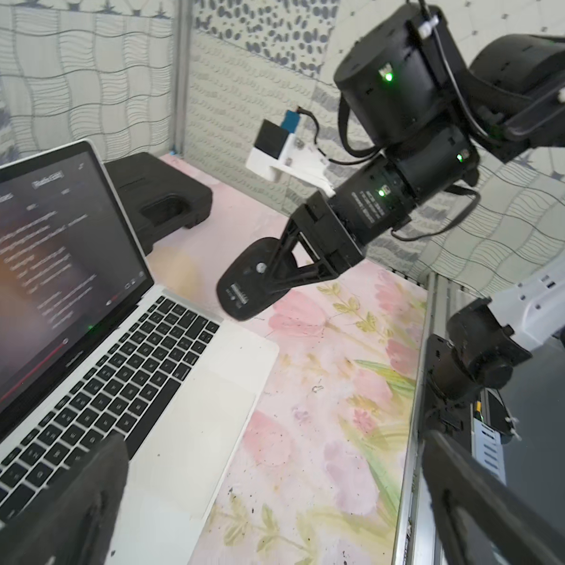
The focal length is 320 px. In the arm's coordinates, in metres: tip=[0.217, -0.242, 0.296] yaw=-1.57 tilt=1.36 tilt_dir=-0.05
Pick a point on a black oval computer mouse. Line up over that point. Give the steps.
Black oval computer mouse: at (244, 293)
Going straight down, the gripper lands: below the image
Gap right in the image ≈ -0.006 m
Gap up in the image ≈ 0.198 m
Image right, in the arm's axes = (cos(yaw), sin(yaw)) = (cos(-1.57), sin(-1.57)) = (0.001, -1.000)
Image up, in the arm's axes = (-sin(yaw), cos(yaw)) = (1.000, 0.001)
Move = gap right × image right + gap up × image up = -0.006 × (0.001, -1.000) + 0.198 × (1.000, 0.001) = (0.198, 0.006) m
Target = tip + move = (0.217, -0.242) + (0.198, 0.006) = (0.415, -0.236) m
Length of the move = √(0.198² + 0.006²) = 0.198 m
Lined up already (within 0.02 m)? 0.198 ≥ 0.02, so no
